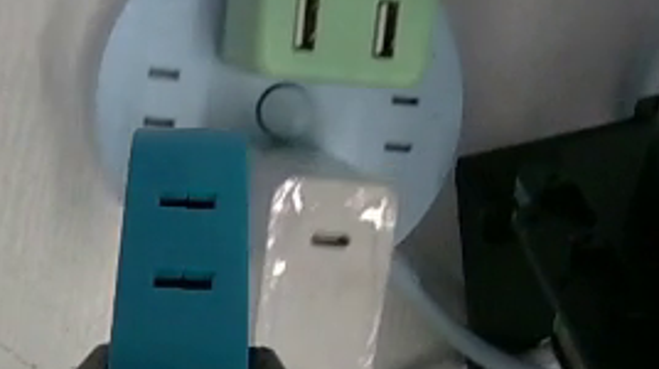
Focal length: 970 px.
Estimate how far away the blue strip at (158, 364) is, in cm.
11.3
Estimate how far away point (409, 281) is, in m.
0.297
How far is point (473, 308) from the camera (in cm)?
29.6
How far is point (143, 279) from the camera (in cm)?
11.9
